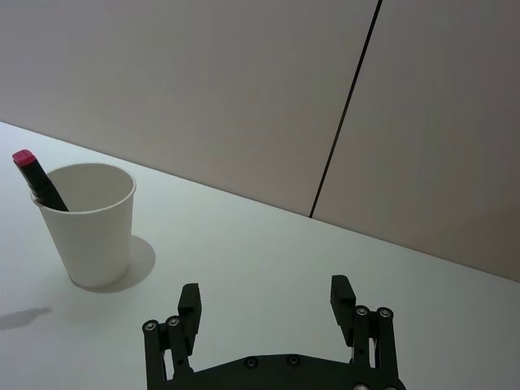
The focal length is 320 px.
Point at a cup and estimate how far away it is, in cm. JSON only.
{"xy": [91, 235], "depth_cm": 28.8}
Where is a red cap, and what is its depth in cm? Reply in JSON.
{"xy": [22, 158], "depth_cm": 24.2}
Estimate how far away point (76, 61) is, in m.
0.489
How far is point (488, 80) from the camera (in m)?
0.345
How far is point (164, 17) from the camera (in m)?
0.419
